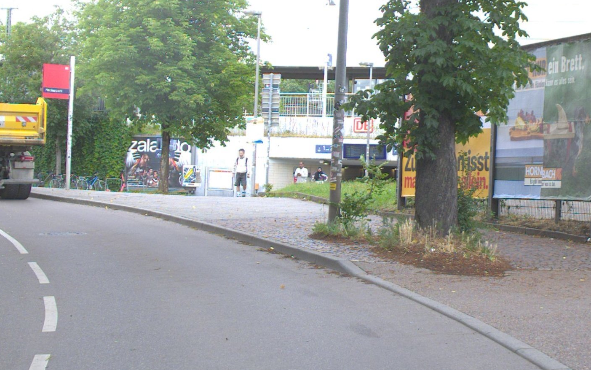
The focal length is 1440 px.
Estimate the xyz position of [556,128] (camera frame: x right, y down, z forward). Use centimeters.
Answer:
(434, -92, 2390)

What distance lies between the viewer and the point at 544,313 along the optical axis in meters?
13.6

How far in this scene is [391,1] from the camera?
2043 cm

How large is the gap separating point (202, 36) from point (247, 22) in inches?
160

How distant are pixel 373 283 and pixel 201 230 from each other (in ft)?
34.3

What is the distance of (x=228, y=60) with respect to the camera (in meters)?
55.4

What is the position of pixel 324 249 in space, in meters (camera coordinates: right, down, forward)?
(0.41, 0.92, 20.75)

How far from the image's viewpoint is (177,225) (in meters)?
28.4

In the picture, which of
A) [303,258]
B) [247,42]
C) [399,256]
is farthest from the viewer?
[247,42]

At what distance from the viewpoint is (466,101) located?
19.3 metres

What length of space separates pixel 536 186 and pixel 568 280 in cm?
765

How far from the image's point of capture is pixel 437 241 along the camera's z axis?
19.2 m

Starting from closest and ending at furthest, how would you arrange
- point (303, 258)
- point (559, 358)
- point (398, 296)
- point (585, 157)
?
point (559, 358) → point (398, 296) → point (303, 258) → point (585, 157)

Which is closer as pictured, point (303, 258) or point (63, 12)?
point (303, 258)

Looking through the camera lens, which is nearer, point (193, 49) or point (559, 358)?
point (559, 358)

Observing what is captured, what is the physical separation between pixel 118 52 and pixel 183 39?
8.41 ft

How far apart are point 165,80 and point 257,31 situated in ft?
21.3

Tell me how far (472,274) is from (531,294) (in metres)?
2.15

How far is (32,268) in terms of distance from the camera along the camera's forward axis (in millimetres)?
19272

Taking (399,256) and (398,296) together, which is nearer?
(398,296)

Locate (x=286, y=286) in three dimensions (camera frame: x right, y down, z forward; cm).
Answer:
(-11, 117, 1680)

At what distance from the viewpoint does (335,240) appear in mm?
22307

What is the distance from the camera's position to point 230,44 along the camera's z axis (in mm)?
55887
